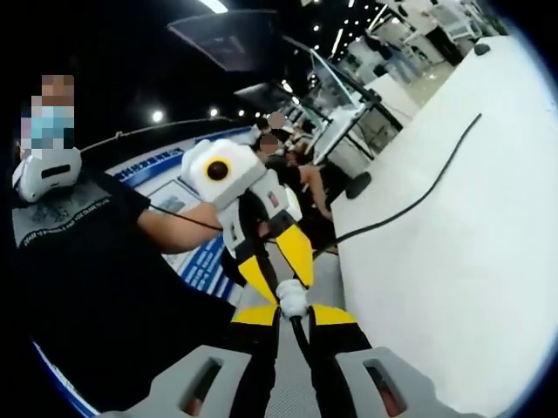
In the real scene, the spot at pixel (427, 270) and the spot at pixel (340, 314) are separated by 200 mm, point to point.
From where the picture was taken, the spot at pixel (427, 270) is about 193 mm away.
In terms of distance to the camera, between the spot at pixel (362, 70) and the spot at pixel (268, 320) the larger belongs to the spot at pixel (362, 70).
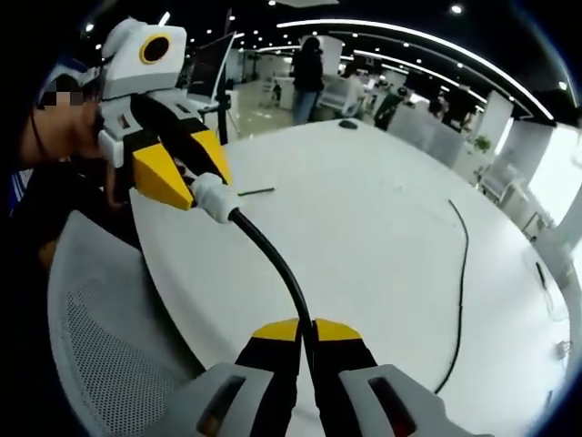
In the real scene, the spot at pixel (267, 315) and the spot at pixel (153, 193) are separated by 205 mm, point to point.
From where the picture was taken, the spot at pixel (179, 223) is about 323 mm away.
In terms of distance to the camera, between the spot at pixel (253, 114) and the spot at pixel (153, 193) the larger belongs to the spot at pixel (253, 114).
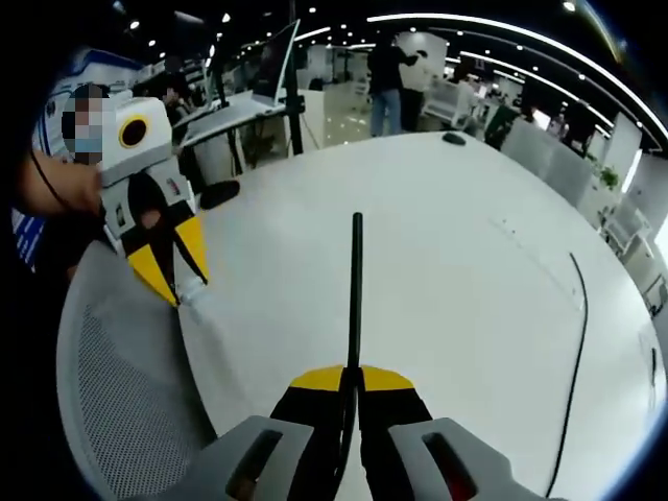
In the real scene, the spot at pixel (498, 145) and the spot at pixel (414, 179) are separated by 2110 mm, point to point.
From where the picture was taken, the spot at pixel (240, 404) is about 182 mm away.
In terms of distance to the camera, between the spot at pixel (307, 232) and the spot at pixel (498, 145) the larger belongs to the spot at pixel (498, 145).
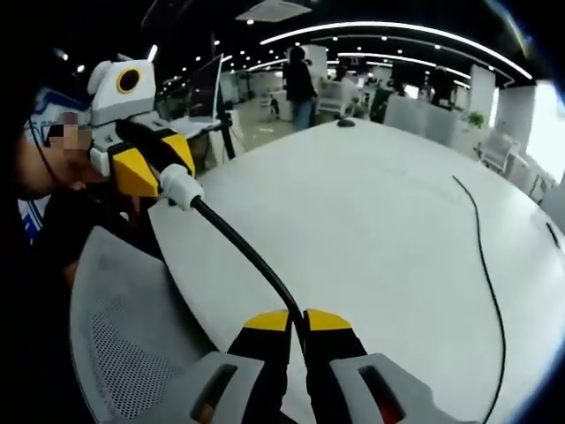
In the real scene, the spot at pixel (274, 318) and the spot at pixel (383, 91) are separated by 2799 mm, point to point.
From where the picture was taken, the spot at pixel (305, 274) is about 270 mm away.
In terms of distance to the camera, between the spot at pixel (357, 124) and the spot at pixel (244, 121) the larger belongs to the spot at pixel (244, 121).
